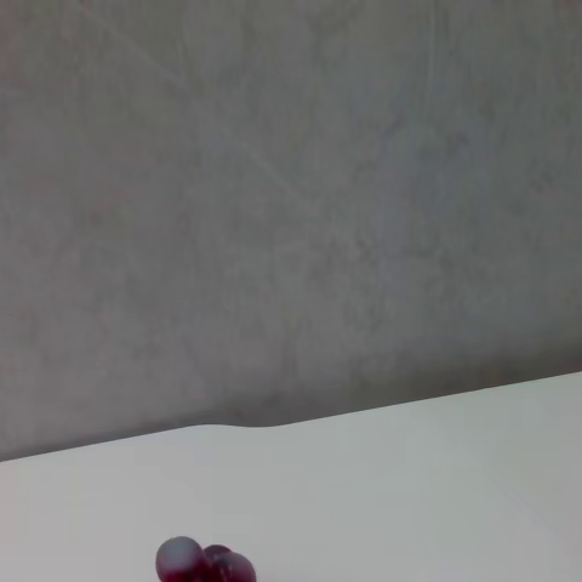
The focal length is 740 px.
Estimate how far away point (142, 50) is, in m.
0.448
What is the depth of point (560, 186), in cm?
50.6
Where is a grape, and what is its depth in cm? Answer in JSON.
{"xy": [182, 563], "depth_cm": 24.7}
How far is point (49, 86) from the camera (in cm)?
44.7
